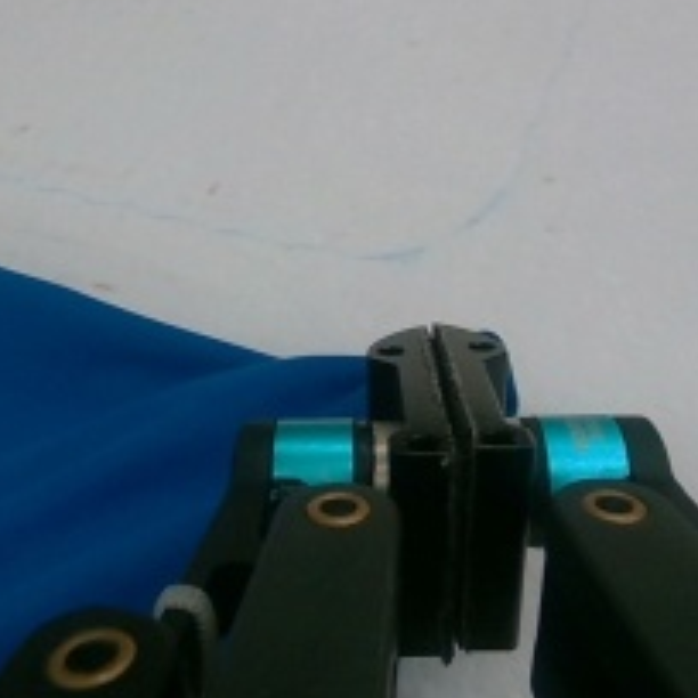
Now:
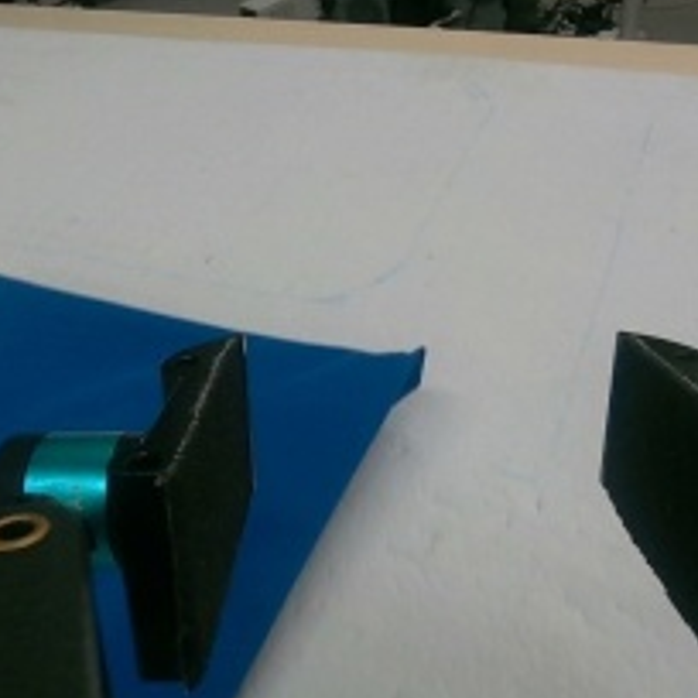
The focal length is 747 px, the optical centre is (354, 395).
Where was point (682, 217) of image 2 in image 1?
out of view
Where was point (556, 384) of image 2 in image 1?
out of view
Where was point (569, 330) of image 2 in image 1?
out of view
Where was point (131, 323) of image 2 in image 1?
[102, 303]
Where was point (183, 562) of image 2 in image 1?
on the gripper
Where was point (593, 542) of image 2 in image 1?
out of view
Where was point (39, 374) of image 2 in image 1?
out of view
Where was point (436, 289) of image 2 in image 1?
[563, 234]
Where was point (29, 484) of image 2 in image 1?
on the gripper
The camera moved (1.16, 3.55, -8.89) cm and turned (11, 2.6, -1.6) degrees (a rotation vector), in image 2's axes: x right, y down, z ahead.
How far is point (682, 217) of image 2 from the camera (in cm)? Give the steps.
Same point in image 1: out of view, so can't triangulate
Depth by eye ≈ 27.6 cm
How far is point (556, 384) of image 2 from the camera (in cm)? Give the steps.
Same point in image 1: out of view, so can't triangulate
Depth by eye ≈ 22.8 cm
